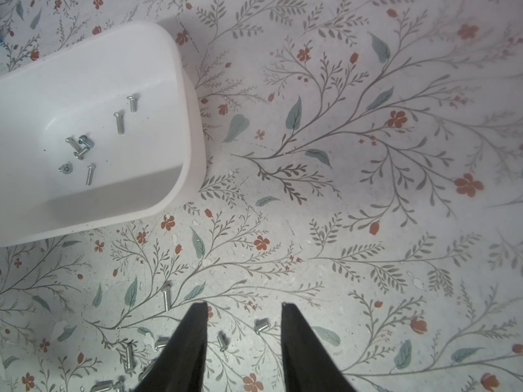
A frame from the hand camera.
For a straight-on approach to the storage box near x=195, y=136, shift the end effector 4.3cm left and 4.4cm up.
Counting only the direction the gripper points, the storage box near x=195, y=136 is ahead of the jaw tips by 12.7cm.
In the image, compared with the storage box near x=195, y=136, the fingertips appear lower.
